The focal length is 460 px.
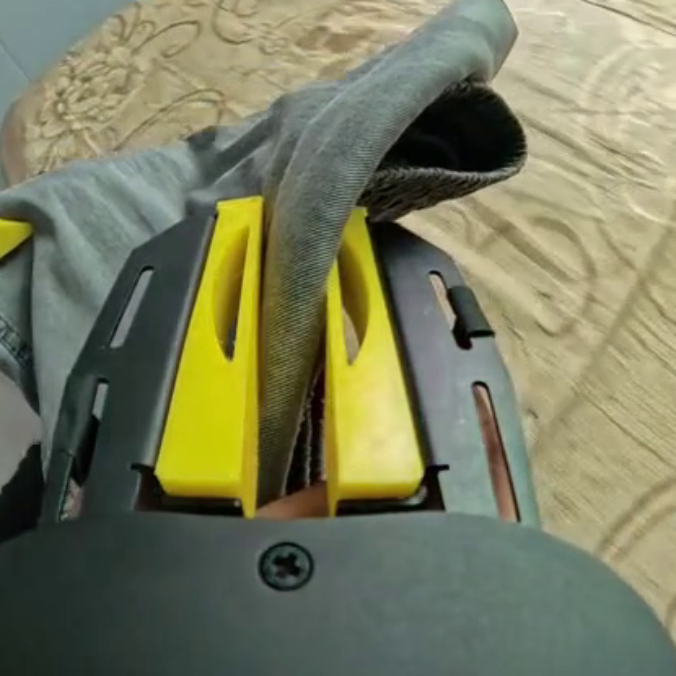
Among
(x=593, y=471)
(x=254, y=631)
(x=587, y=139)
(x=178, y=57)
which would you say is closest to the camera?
(x=254, y=631)

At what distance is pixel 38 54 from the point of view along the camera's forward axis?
1.144 metres

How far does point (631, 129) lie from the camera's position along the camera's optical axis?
0.434 meters

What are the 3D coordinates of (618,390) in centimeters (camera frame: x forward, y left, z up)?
(35.6, -23.8, -5.5)

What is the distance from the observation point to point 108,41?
0.735 m

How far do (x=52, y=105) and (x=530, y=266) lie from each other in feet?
2.870

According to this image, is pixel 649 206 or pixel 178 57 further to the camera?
pixel 178 57

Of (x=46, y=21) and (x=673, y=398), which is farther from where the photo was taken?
(x=46, y=21)

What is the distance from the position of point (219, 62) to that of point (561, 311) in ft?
2.094

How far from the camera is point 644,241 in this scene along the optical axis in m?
0.390

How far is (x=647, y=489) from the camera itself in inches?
12.69

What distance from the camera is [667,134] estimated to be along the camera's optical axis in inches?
16.46

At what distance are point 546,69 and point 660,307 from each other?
0.342 m

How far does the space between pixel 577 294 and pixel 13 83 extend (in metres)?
1.771

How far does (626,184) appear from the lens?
414mm

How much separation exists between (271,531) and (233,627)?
1.3 centimetres

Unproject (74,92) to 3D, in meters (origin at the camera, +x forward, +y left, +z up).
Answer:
(0.694, 0.517, 0.455)

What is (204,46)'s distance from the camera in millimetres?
670

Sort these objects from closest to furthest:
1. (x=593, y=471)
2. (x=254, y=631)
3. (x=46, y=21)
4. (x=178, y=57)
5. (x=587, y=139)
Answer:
(x=254, y=631) → (x=593, y=471) → (x=587, y=139) → (x=178, y=57) → (x=46, y=21)

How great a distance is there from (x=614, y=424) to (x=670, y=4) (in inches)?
26.31

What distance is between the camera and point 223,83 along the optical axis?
61.0 cm

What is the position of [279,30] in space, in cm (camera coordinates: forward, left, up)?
(63.9, 9.4, 51.2)

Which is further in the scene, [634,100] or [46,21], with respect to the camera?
[46,21]
